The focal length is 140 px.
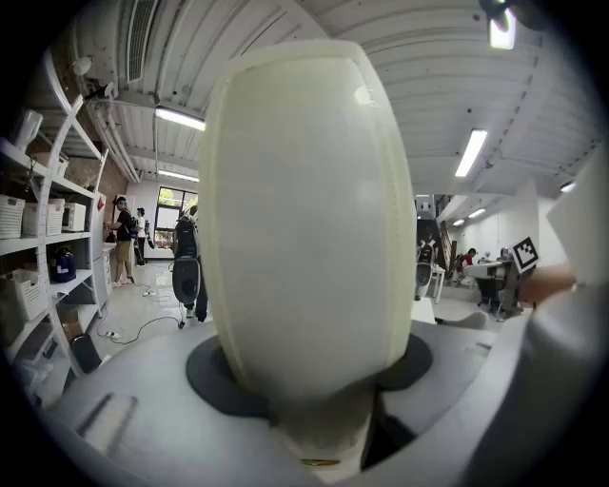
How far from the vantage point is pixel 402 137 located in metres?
1.743

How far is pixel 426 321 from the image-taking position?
2.319 feet
